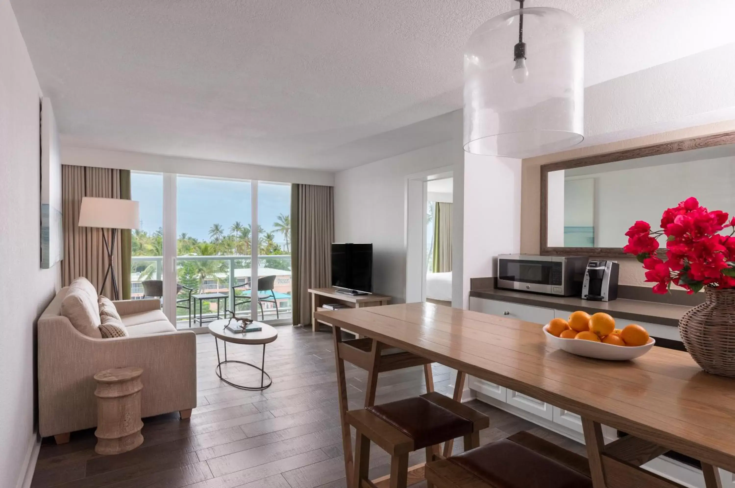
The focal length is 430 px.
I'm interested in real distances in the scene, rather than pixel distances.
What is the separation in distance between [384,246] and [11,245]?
4.13 metres

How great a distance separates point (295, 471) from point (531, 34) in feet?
7.59

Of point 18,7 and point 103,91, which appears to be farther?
point 103,91

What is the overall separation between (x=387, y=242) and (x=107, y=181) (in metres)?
3.48

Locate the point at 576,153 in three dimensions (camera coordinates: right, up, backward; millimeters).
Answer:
(1609, 698, -3303)

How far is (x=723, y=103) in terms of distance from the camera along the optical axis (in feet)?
7.37

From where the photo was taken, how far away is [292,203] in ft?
21.3

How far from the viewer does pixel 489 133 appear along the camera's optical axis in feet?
4.84

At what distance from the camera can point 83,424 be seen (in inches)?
106

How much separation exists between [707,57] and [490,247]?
176 centimetres

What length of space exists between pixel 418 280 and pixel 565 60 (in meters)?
4.05

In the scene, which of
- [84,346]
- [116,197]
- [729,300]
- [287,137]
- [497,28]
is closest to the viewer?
[729,300]

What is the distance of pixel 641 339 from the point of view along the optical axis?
123cm

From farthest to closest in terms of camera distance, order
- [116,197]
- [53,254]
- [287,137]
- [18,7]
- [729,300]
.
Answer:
[116,197], [287,137], [53,254], [18,7], [729,300]

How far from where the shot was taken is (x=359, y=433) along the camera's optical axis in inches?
64.7

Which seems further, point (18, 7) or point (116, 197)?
point (116, 197)

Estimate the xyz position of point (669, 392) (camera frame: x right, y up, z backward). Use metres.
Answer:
(0.70, -0.35, -1.00)

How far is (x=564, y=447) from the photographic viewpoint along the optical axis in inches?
103

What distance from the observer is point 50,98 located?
3188 millimetres

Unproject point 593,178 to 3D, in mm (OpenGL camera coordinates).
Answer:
(1689, 489, -3207)

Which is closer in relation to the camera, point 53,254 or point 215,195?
point 53,254

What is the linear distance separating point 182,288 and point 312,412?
336cm

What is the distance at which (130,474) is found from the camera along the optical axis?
230cm
